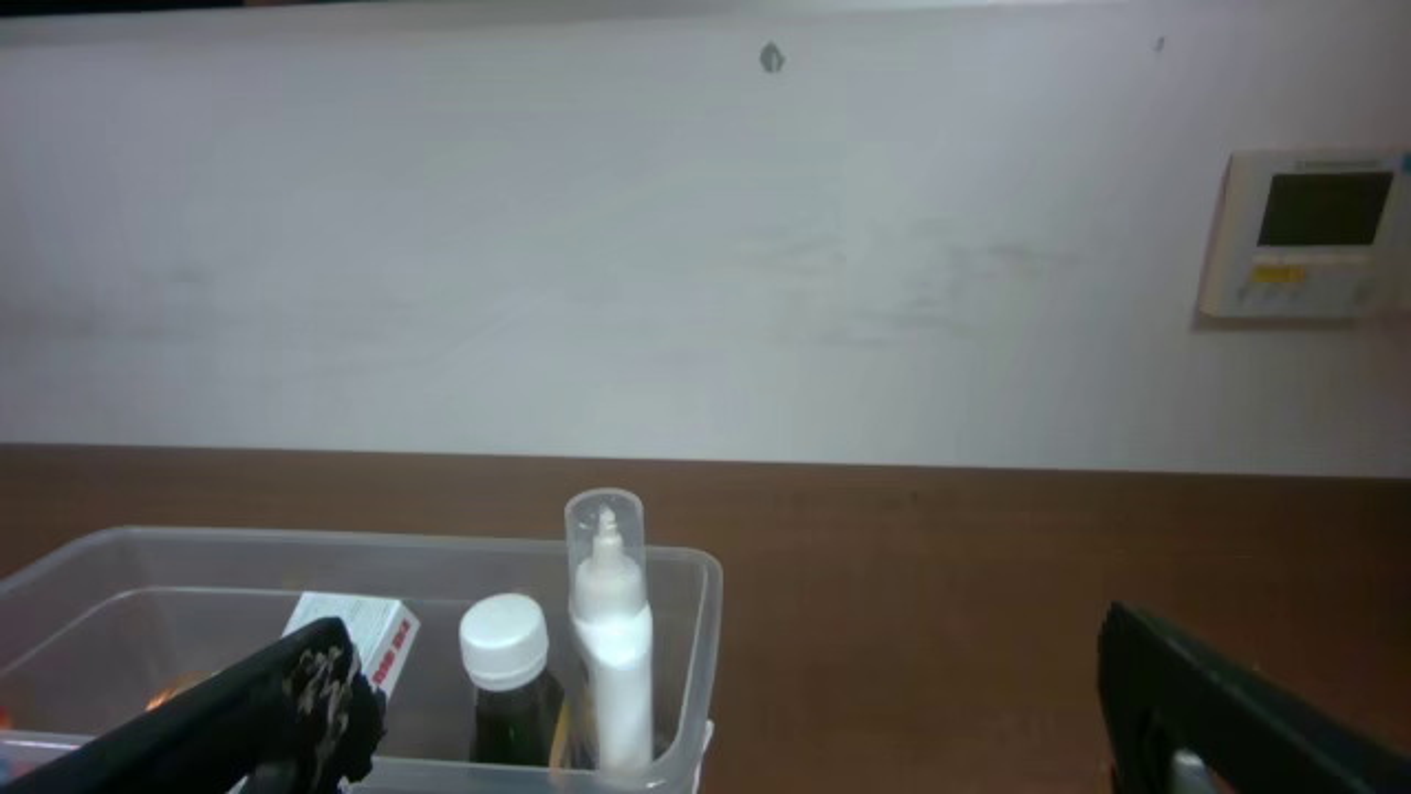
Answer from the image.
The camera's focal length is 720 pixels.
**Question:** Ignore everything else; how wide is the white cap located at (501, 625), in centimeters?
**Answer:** 3.0

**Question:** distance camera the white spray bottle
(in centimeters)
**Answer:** 27.5

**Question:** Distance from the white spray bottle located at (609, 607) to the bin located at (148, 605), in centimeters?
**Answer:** 26.8

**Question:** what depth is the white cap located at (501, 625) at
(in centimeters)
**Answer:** 25.7

